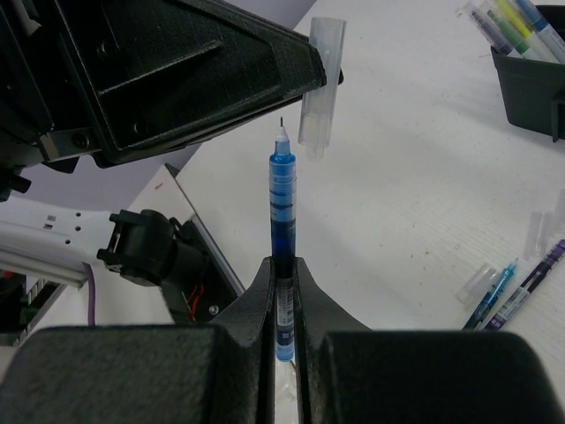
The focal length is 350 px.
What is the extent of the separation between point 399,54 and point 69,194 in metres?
0.621

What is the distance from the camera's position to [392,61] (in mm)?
478

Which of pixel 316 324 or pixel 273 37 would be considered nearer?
pixel 316 324

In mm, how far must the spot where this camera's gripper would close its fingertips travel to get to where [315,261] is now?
277

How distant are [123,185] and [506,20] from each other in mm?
667

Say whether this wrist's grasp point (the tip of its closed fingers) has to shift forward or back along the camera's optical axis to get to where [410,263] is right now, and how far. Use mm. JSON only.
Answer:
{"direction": "forward", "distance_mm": 204}

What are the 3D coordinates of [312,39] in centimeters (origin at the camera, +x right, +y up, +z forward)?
(0.7, 5.3, 10.2)

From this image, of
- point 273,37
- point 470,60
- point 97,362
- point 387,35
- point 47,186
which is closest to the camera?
point 97,362

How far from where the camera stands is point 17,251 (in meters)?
0.644

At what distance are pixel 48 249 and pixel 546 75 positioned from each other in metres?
0.509

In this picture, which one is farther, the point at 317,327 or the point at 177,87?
the point at 177,87

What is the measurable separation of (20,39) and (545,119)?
0.375 metres

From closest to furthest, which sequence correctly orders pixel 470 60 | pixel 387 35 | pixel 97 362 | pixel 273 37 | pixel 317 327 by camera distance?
pixel 97 362 < pixel 317 327 < pixel 273 37 < pixel 470 60 < pixel 387 35

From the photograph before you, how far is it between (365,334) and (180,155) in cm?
73.8

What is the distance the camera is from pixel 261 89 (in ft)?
0.354

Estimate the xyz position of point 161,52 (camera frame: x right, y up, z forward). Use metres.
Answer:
(-0.043, 0.055, 0.116)

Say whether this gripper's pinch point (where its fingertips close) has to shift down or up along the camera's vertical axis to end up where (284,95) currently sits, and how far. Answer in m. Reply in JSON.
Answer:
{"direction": "up", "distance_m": 0.055}

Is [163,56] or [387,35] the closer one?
[163,56]

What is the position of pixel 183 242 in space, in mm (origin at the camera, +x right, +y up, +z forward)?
(-166, -39, 540)

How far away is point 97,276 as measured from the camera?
71.0cm

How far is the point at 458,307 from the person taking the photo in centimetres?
31.2

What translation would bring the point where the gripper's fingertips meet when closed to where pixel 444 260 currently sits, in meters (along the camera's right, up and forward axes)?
(0.152, -0.024, 0.186)

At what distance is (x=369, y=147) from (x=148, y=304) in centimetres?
42.8

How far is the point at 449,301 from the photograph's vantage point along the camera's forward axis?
12.52 inches

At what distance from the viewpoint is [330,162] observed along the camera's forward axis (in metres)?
0.470

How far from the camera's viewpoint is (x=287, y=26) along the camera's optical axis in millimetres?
683

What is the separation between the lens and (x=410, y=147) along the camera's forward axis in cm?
40.8
